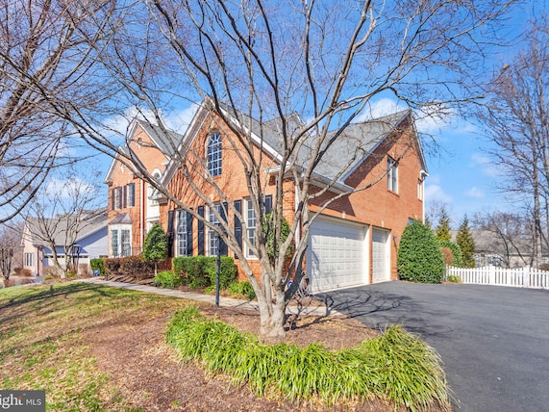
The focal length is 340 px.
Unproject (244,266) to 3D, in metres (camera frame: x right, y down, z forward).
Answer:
(-0.46, 0.93, 5.30)

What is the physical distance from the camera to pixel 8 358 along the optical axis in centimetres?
597

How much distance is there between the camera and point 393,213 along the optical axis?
16.4 meters

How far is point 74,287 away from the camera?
13.0 m

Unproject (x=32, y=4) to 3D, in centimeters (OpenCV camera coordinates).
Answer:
(-382, -318, 550)

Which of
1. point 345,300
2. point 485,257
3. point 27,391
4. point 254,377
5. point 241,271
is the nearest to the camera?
point 254,377

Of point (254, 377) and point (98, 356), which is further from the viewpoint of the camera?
point (98, 356)

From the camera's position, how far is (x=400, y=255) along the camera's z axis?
16.8 metres

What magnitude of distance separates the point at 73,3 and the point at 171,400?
573 cm

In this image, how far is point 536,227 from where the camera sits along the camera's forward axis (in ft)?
67.7

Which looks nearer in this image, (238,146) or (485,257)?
(238,146)

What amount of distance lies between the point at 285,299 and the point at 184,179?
1023 centimetres

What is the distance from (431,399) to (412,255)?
1373 centimetres

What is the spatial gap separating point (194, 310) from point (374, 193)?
1035cm

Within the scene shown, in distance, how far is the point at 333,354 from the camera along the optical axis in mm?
4040

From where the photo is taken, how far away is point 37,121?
6400mm

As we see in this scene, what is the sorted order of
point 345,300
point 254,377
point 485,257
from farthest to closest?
point 485,257 → point 345,300 → point 254,377

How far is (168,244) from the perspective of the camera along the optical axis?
1467 cm

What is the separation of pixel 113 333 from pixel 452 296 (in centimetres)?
1030

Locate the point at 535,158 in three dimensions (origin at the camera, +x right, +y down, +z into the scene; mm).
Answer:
(14878, -2720, 18829)

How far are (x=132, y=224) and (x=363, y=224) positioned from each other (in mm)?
14074

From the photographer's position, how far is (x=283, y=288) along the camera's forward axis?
521 cm

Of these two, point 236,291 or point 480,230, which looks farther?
point 480,230
